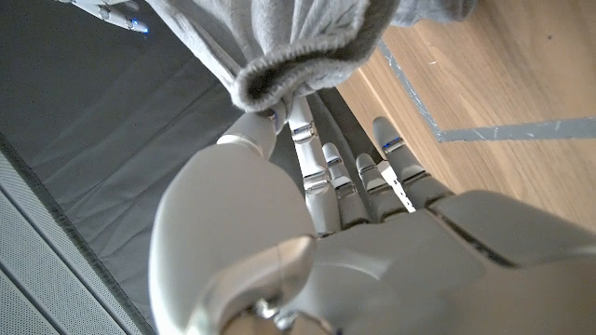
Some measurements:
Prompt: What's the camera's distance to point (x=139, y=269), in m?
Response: Close to 0.688 meters.

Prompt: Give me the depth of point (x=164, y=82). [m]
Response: Looks like 0.649 meters.

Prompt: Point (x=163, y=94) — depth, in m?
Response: The depth is 0.649 meters.

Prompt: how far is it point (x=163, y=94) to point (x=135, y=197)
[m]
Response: I get 0.317 meters.

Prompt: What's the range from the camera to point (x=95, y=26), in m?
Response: It's roughly 0.686 meters from the lens.

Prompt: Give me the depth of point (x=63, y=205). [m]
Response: That's 0.705 meters.

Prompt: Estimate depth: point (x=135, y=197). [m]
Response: I'd estimate 0.665 meters.

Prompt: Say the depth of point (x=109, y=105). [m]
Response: Estimated at 0.677 meters.

